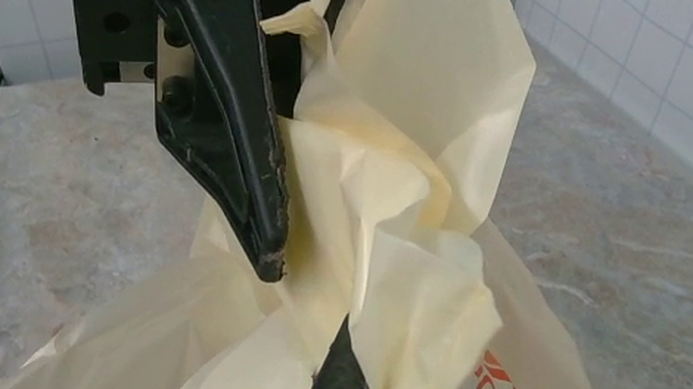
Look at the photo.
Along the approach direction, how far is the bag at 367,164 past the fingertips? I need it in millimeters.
Roughly 31mm.
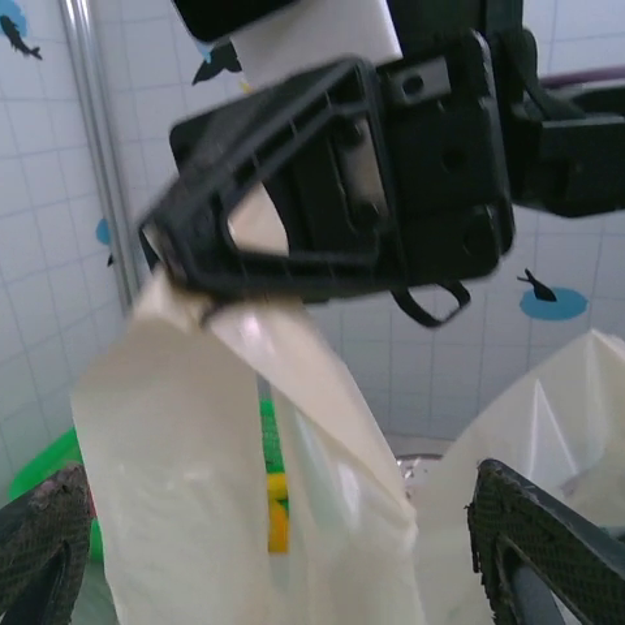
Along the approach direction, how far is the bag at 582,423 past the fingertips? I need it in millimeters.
Roughly 154mm.
